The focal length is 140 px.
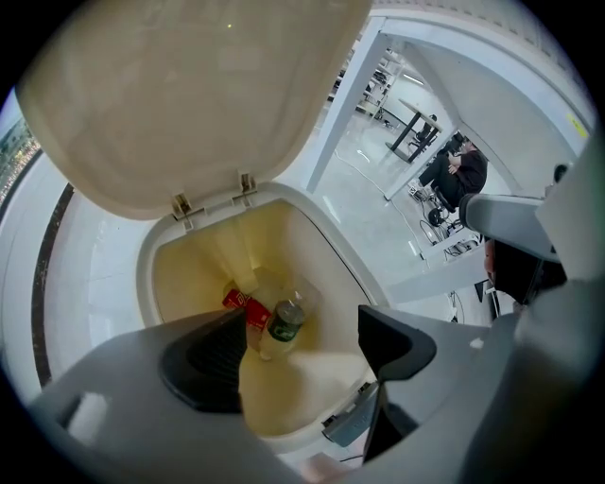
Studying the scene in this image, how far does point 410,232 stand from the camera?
2.953ft

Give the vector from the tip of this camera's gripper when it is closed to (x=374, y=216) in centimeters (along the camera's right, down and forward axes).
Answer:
(44.7, -20.6, 72.4)

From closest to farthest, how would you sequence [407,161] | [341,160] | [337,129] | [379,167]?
[337,129]
[341,160]
[379,167]
[407,161]

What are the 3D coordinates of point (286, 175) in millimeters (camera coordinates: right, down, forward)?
(-86, -367, 750)

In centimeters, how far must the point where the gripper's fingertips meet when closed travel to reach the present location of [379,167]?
156.3

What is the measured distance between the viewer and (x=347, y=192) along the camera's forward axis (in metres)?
0.863

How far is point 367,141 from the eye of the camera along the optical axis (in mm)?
1562

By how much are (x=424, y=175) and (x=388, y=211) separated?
0.833m

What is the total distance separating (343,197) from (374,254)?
0.387 metres

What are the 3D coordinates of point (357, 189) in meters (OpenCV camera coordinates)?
(0.380, -0.355, 0.912)

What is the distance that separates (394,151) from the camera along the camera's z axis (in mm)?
1797

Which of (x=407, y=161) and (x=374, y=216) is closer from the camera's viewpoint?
(x=374, y=216)

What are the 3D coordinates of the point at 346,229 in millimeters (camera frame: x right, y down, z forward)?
(228, -62, 718)

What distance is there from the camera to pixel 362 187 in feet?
3.093

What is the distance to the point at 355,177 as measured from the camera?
0.986m

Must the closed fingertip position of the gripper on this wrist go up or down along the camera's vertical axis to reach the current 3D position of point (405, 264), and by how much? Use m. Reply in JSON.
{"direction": "down", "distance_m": 0.085}

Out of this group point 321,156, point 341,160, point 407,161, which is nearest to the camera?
point 321,156

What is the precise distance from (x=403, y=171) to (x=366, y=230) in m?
1.403

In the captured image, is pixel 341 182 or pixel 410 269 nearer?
pixel 410 269

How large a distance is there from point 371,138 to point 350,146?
2.823 ft

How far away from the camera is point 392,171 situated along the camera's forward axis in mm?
1317

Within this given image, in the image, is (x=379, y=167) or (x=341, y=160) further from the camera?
(x=379, y=167)

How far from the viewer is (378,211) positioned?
2.870 feet

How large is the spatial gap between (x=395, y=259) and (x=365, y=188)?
21.22 inches

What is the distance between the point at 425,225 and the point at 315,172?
1.173 metres

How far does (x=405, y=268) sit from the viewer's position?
726 mm
